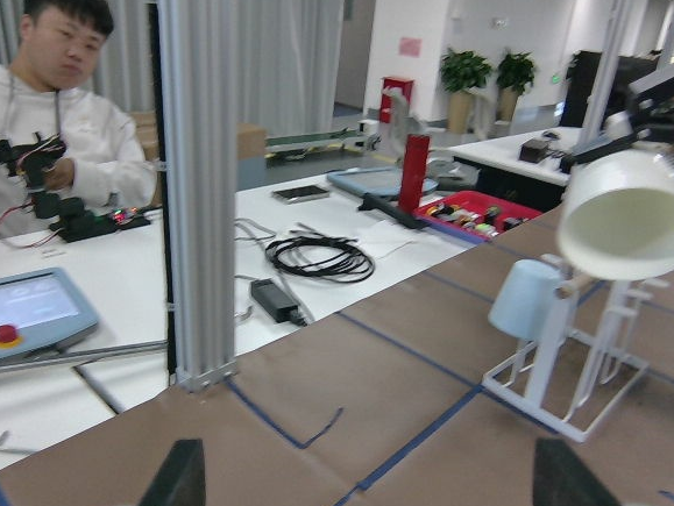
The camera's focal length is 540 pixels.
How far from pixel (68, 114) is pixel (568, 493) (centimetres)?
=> 125.3 cm
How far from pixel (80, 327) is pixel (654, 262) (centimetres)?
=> 68.4 cm
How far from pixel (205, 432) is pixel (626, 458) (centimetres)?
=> 42.7 cm
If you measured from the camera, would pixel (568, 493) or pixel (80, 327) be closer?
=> Pixel (568, 493)
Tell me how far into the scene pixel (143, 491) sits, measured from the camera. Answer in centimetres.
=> 46.7 cm
